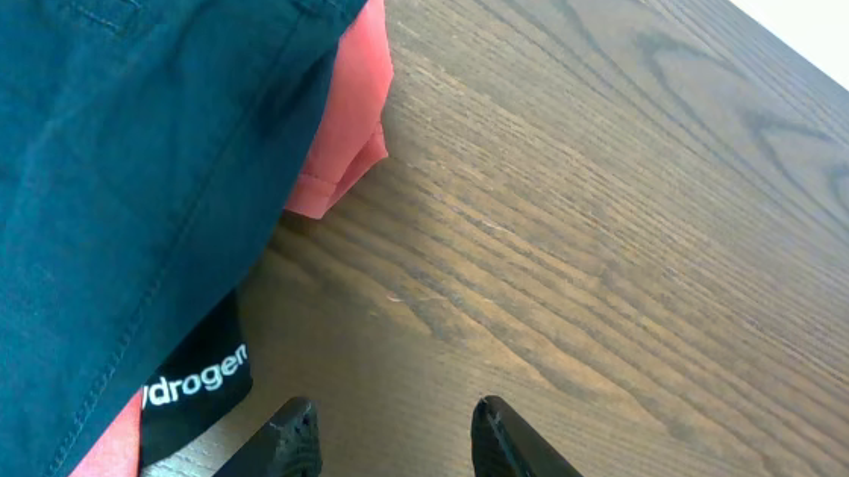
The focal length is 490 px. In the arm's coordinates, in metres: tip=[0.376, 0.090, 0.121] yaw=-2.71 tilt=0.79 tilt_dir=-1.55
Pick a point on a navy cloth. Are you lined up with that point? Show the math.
Navy cloth: pixel (119, 91)
Spot straight below the gripper: (282, 395)
Offset right in the image: about -0.072 m
Offset up in the image: about 0.105 m
Image right, in the arm's axes = (cos(yaw), sin(yaw)) = (cos(-2.71), sin(-2.71)) = (-0.908, -0.418)
Image up, in the arm's axes = (-sin(yaw), cos(yaw)) = (0.418, -0.908)
Move = offset right * image right + offset up * image up = -0.072 * (-0.908, -0.418) + 0.105 * (0.418, -0.908) = (0.109, -0.065) m
Target = tip + move = (0.376, 0.090) + (0.109, -0.065) = (0.485, 0.025) m
Distance to move = sqrt(0.109^2 + (-0.065)^2) = 0.127 m
Lined up (within 0.02 m)? 0.127 >= 0.02, so no
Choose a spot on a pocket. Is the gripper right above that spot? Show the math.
Pocket: pixel (93, 0)
Spot straight below the gripper: (282, 395)
Offset right in the image: about -0.086 m
Offset up in the image: about 0.140 m
Image right, in the arm's axes = (cos(yaw), sin(yaw)) = (cos(-2.71), sin(-2.71)) = (-0.908, -0.418)
Image up, in the arm's axes = (-sin(yaw), cos(yaw)) = (0.418, -0.908)
Move = offset right * image right + offset up * image up = -0.086 * (-0.908, -0.418) + 0.140 * (0.418, -0.908) = (0.137, -0.091) m
Target = tip + move = (0.376, 0.090) + (0.137, -0.091) = (0.513, -0.001) m
Distance to move = sqrt(0.137^2 + (-0.091)^2) = 0.164 m
Lined up (within 0.02 m)? 0.164 >= 0.02, so no
